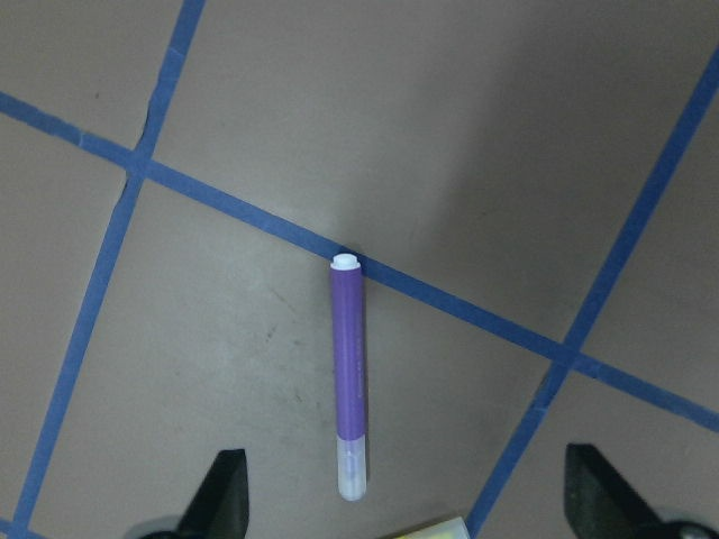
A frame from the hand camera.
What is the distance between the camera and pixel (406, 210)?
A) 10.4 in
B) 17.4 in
A) 10.4 in
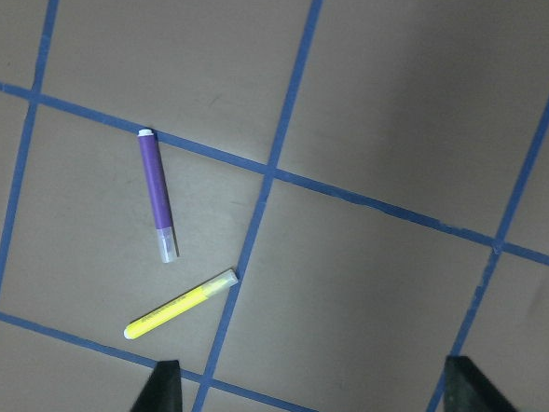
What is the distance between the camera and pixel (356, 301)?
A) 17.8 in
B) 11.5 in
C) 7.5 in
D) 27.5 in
A) 17.8 in
